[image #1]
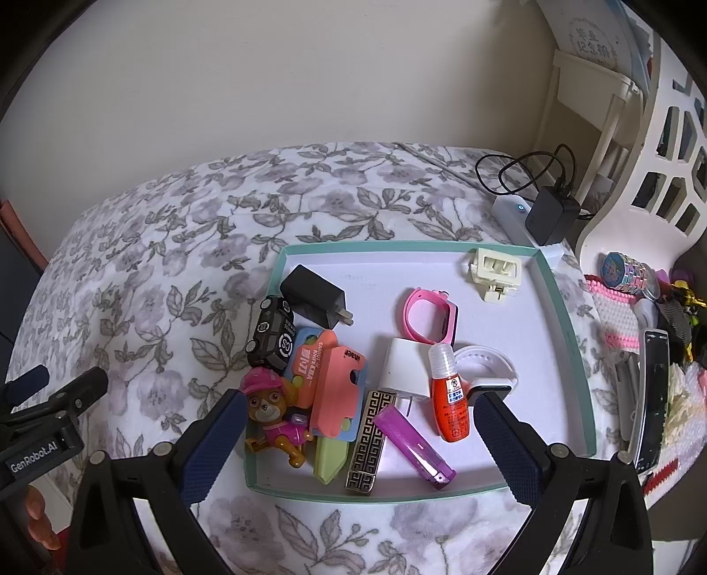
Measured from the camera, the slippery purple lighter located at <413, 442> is 17.9 cm away.
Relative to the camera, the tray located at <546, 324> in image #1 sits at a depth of 24.0 cm.
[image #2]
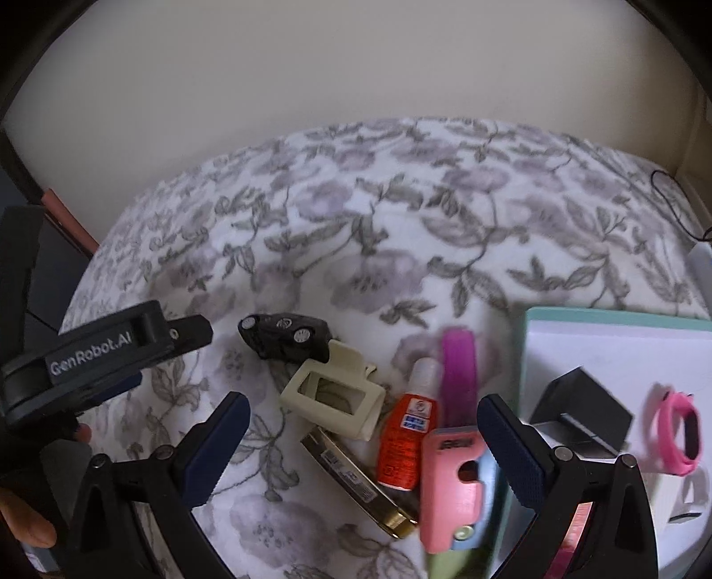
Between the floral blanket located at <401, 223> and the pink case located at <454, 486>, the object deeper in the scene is the floral blanket.
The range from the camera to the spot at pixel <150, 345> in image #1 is 25.2 cm.
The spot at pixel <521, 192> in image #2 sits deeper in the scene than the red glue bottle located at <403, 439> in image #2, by 7.8 cm.
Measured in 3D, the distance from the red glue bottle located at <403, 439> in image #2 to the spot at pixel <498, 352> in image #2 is 8.1 cm.
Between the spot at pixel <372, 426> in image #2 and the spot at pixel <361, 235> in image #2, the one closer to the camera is the spot at pixel <372, 426> in image #2.
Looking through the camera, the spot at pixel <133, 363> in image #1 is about 24.0 cm away.
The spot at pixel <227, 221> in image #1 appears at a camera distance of 34.2 cm.
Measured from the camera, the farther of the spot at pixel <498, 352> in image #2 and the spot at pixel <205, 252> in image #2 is the spot at pixel <205, 252> in image #2.
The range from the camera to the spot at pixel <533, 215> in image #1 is 25.6 cm.
